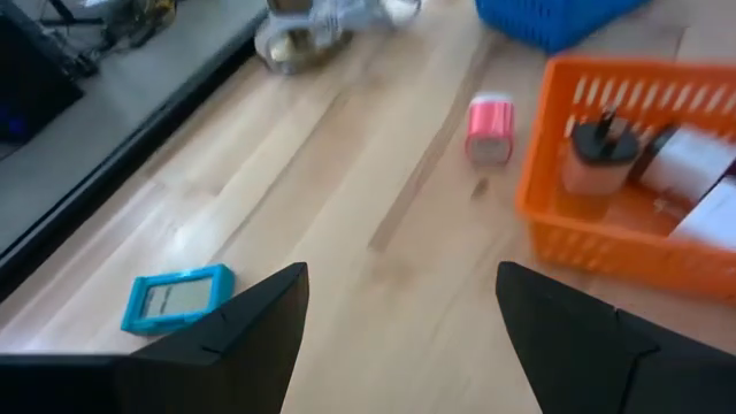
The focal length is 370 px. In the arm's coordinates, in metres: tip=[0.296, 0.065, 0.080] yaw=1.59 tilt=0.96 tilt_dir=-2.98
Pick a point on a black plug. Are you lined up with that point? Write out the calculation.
Black plug: pixel (597, 142)
Where the gripper would land, going straight down: (432, 354)
Gap right in the picture ≈ 0.099 m
Gap up in the picture ≈ 0.093 m
Picture right, in the arm's axes = (cos(yaw), sin(yaw)) = (cos(1.59), sin(1.59)) = (-0.019, 1.000)
Picture up, in the arm's axes = (-sin(yaw), cos(yaw)) = (-1.000, -0.019)
Move = gap right * picture right + gap up * picture up = 0.099 * (-0.019, 1.000) + 0.093 * (-1.000, -0.019) = (-0.095, 0.097) m
Target = tip + move = (0.296, 0.065) + (-0.095, 0.097) = (0.201, 0.162) m
Distance to move = sqrt((-0.095)^2 + 0.097^2) = 0.136 m
Lined up (within 0.02 m)? 0.136 >= 0.02, so no
